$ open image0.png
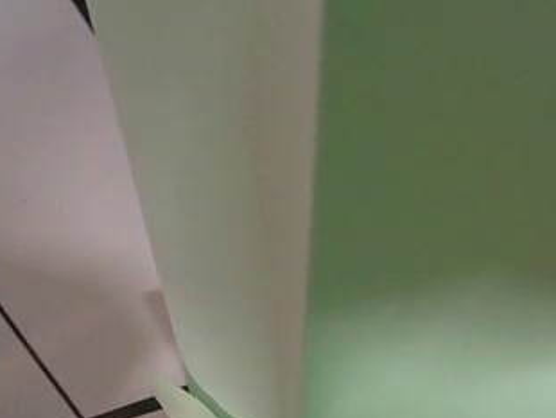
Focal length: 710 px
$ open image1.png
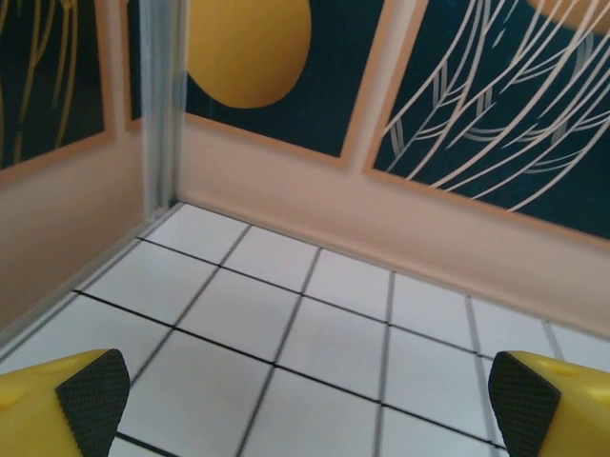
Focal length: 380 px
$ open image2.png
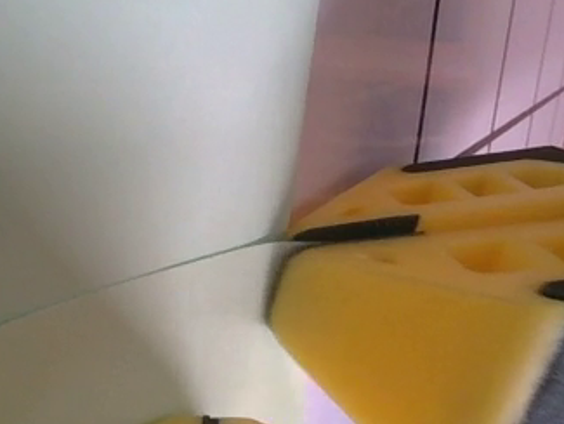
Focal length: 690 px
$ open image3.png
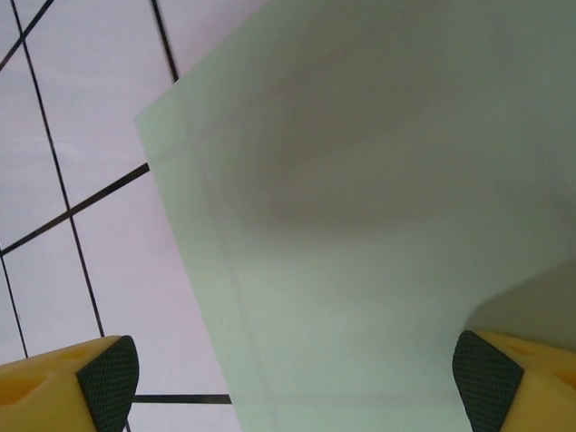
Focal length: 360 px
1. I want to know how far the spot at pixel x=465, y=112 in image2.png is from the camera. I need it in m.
0.230
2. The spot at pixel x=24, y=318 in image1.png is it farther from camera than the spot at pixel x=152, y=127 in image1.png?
No.
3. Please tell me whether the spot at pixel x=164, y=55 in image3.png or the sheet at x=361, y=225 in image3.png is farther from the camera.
spot at pixel x=164, y=55 in image3.png
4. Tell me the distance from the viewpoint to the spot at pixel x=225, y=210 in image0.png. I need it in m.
0.129
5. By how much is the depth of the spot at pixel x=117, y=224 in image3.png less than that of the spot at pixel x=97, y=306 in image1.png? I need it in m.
0.186
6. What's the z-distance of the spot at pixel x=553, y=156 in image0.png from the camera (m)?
0.091
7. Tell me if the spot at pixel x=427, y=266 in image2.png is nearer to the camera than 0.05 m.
No.
